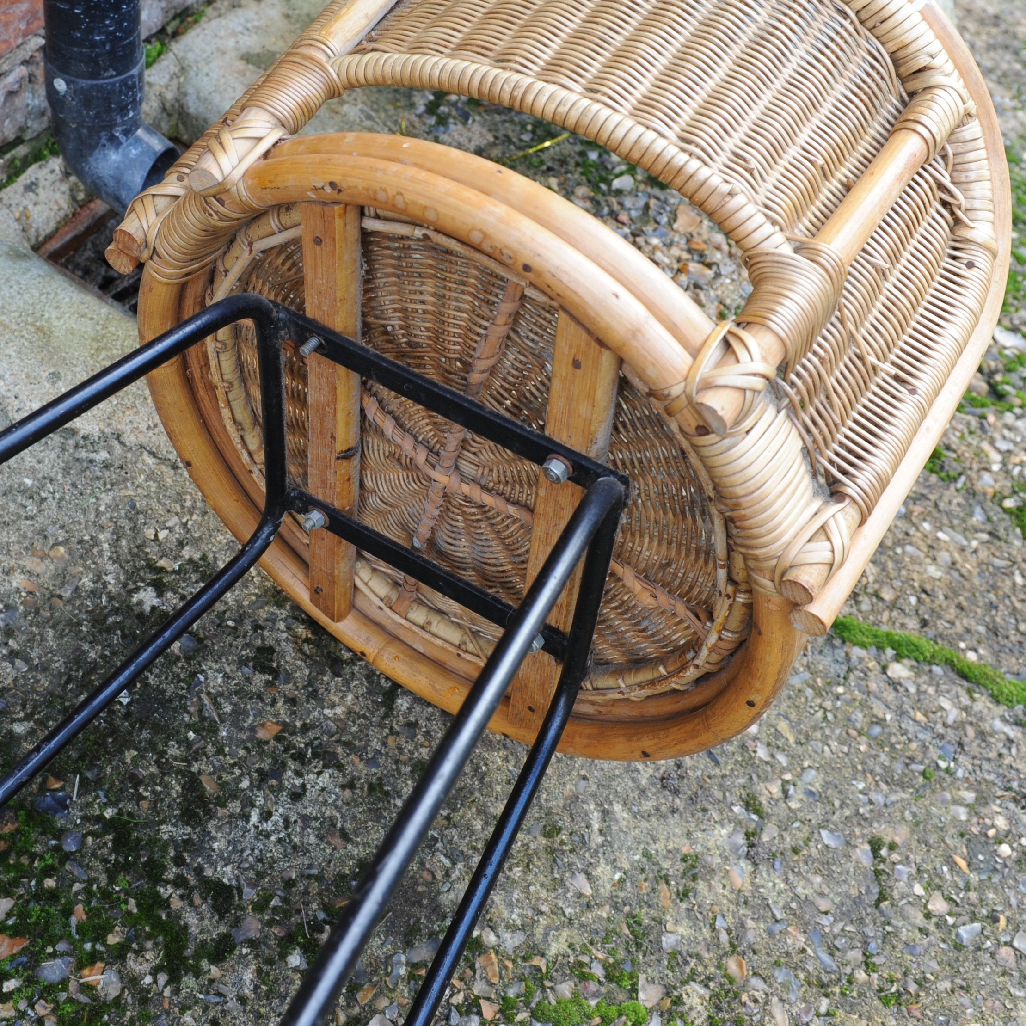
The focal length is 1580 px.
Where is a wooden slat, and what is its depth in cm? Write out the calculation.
Pixel: (559, 500)
Endpoints: (528, 725), (587, 331)
Size in the image = √((587 − 528)² + (725 − 331)²) = 398 px
Real size ≈ 20.1 cm
Depth = focal length × real size ÷ size in the image = 1580 × 20.1 ÷ 398 = 79.8 cm
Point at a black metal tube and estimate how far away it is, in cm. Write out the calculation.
Pixel: (445, 402)
Endpoints: (288, 316), (624, 482)
Size in the image = √((624 − 288)² + (482 − 316)²) = 375 px
Real size ≈ 19.4 cm
Depth = focal length × real size ÷ size in the image = 1580 × 19.4 ÷ 375 = 81.7 cm
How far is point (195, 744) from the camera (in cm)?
103.1
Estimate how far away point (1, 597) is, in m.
1.059
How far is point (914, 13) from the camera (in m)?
0.932
